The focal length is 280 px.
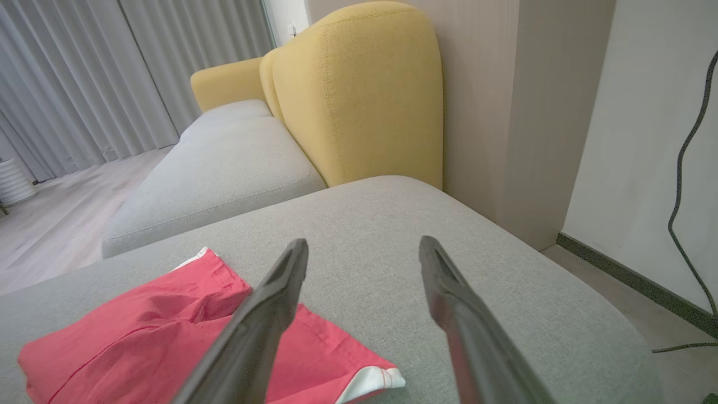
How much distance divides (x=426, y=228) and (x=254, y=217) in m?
0.30

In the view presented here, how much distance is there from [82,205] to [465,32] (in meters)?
2.70

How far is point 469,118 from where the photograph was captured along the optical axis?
654 mm

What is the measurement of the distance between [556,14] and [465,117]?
0.793 feet

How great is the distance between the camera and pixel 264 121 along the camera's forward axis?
1.43 meters

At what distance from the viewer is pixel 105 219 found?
165.1cm

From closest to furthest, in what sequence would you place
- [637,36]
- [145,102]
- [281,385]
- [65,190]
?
1. [281,385]
2. [637,36]
3. [65,190]
4. [145,102]

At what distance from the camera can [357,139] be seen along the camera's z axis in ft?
2.13

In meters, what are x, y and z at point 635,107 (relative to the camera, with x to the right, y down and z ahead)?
(0.578, -0.243, 0.549)

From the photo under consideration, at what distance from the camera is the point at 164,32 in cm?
289.3

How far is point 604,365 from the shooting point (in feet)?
0.72

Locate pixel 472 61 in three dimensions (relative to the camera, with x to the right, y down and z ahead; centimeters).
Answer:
(24.5, -35.1, 58.9)

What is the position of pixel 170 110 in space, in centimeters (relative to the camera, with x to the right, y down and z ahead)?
(-224.8, -135.1, 324.1)

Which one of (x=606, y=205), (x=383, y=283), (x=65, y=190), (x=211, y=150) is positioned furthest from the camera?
(x=65, y=190)

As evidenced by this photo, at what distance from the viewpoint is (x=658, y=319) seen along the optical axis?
1.970ft

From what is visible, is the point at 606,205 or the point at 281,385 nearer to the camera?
the point at 281,385

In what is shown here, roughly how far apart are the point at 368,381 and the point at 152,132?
4.10 metres

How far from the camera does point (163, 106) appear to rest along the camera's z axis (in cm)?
318.7

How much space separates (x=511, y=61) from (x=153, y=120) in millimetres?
3944

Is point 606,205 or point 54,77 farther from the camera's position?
point 54,77

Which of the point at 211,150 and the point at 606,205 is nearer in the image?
the point at 606,205

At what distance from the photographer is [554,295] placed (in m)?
0.28

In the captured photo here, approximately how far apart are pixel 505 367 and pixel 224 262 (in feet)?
1.19
